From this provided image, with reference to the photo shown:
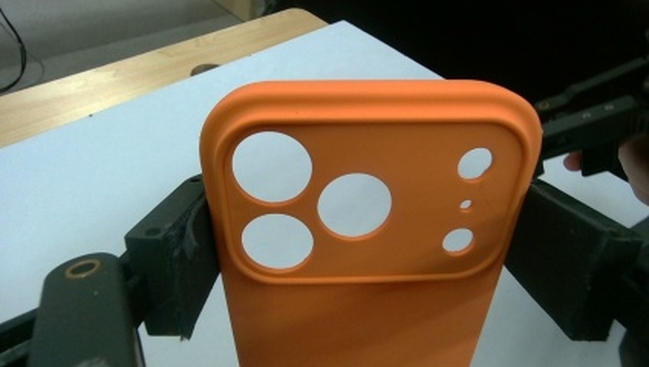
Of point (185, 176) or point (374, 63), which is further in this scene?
point (374, 63)

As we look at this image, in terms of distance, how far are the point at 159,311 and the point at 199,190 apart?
0.096 feet

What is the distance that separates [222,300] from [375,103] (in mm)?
213

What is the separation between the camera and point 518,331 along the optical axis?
26.0 centimetres

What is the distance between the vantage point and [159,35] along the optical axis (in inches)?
64.29

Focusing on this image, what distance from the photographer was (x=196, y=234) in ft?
0.252

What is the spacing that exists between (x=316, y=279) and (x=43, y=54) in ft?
6.169

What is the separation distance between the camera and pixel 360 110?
0.230 feet

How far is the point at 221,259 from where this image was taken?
0.284 ft

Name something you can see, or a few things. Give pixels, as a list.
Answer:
- lens [368, 230]

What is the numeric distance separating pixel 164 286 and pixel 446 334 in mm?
79

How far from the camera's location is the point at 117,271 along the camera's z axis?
0.062 meters

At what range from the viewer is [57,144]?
29.7 cm

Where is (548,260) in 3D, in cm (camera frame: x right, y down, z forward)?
(5.3, 1.8, 7.9)

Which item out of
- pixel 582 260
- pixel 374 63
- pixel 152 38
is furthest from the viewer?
pixel 152 38

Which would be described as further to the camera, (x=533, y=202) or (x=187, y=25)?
(x=187, y=25)

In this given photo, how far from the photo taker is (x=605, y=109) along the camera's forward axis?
176 mm

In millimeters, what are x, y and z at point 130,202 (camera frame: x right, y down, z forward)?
(-160, 16, 274)
